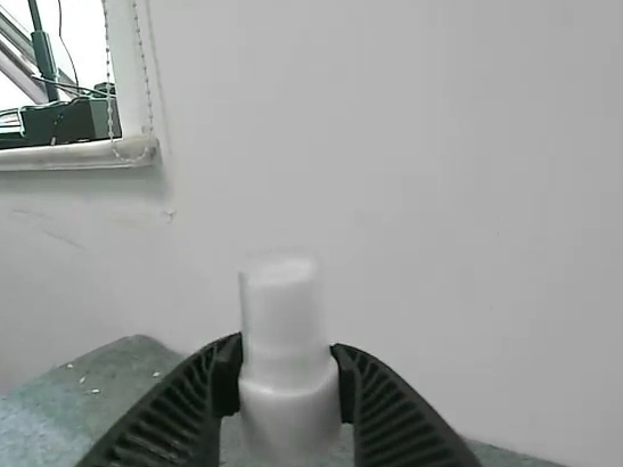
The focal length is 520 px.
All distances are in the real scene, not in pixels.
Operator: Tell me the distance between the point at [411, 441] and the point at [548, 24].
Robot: 11.6 inches
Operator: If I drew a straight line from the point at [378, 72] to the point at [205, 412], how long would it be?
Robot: 12.6 inches
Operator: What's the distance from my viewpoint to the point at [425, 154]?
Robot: 14.5 inches
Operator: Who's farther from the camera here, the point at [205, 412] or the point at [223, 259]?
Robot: the point at [223, 259]
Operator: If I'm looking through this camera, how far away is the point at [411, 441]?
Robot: 3.6 inches
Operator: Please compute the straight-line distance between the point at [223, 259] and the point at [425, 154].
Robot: 9.5 inches
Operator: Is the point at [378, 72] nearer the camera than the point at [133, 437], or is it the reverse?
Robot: the point at [133, 437]
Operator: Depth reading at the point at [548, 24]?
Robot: 12.2 inches
